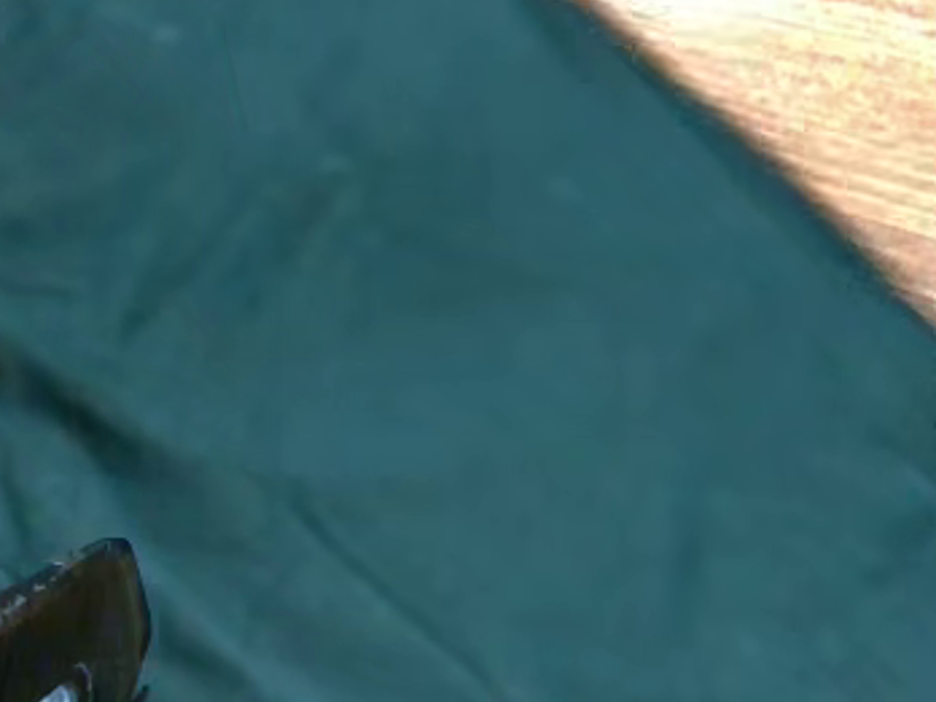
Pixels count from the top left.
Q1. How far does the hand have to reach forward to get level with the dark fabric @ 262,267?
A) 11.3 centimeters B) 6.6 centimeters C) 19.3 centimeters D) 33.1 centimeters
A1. C

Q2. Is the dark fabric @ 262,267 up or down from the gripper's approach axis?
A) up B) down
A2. B

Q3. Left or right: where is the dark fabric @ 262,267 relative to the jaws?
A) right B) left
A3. B

